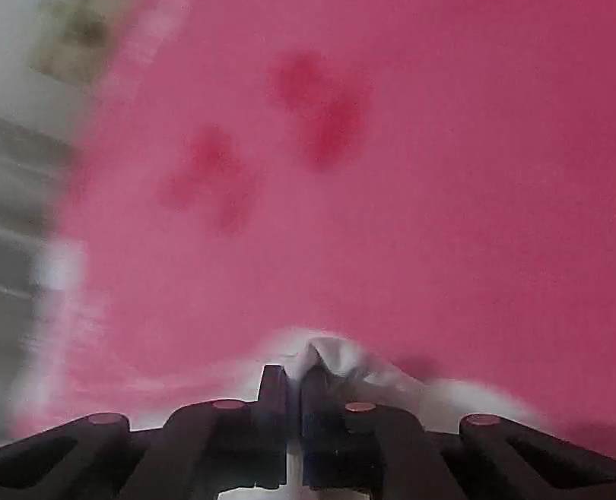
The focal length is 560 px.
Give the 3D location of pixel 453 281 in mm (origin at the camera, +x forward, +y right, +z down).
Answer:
(187, 48, 11)

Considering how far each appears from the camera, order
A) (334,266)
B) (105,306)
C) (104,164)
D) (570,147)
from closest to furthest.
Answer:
1. (570,147)
2. (334,266)
3. (105,306)
4. (104,164)

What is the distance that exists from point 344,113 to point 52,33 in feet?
3.92

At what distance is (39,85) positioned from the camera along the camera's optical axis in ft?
4.57

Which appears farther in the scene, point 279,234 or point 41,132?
point 41,132

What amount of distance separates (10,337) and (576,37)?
1361 mm

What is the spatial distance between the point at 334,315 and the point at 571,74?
128 millimetres

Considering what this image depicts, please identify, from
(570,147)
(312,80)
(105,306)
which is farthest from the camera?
(105,306)

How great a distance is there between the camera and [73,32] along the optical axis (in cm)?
118.7

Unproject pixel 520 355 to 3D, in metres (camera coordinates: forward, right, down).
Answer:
(0.158, 0.062, 0.031)

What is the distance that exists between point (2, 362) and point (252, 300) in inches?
46.49

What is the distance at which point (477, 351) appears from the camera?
17.1 centimetres

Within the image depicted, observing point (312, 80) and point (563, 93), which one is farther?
point (312, 80)

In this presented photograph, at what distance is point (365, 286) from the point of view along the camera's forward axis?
22.0 centimetres

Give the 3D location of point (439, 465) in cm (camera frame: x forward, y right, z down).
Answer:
(7.5, 1.8, 3.0)

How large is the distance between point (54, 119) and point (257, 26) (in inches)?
49.37

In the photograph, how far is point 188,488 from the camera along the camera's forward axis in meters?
0.07

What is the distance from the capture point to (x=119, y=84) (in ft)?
2.09

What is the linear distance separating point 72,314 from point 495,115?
42.9 centimetres

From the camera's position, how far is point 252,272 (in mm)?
290

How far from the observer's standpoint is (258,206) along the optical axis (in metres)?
0.31

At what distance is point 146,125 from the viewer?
50.1 centimetres

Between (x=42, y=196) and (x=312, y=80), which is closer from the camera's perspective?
(x=312, y=80)
